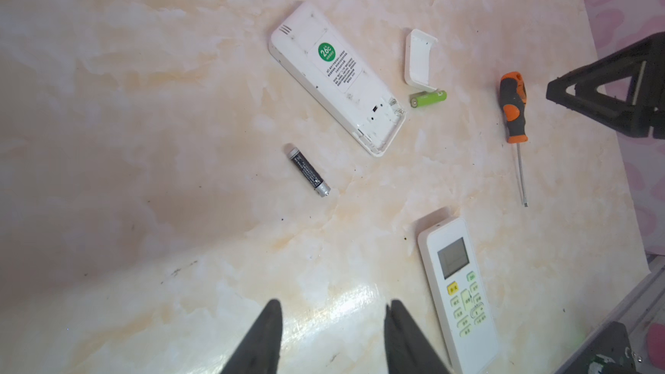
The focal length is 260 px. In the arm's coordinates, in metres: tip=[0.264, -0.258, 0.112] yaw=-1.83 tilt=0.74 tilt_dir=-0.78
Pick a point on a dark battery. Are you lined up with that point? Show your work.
Dark battery: at (309, 170)
Spot straight below the gripper: (271, 267)
Gap right in the picture ≈ 0.024 m
Gap up in the picture ≈ 0.065 m
Picture right, in the arm's axes = (cos(yaw), sin(yaw)) = (cos(-1.83), sin(-1.83)) = (-0.256, -0.967)
Picture up, in the arm's axes = (-sin(yaw), cos(yaw)) = (0.967, -0.256)
Move = gap right × picture right + gap up × picture up = 0.024 × (-0.256, -0.967) + 0.065 × (0.967, -0.256) = (0.057, -0.040) m
New position = tip + move = (0.264, -0.258) + (0.057, -0.040) = (0.321, -0.298) m
Length of the move = √(0.057² + (-0.040)²) = 0.070 m
Lined up (within 0.02 m)? 0.070 ≥ 0.02, so no
